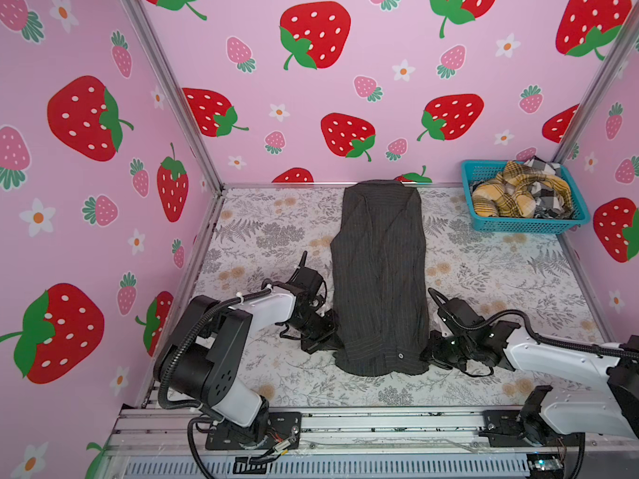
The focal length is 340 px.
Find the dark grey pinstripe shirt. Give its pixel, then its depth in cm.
(376, 247), 105.5 cm
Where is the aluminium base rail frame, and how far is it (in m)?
(143, 442), 0.740 m
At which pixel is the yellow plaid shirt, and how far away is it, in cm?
(535, 186), 107.5 cm
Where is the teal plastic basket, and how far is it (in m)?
(579, 216), 1.042 m
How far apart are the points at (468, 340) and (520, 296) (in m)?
0.373
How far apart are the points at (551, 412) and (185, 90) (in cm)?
116.5
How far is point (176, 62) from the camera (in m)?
0.922
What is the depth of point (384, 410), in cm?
78.4
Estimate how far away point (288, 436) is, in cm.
73.9
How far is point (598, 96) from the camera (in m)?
0.970
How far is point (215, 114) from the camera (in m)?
1.045
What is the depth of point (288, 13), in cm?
84.4
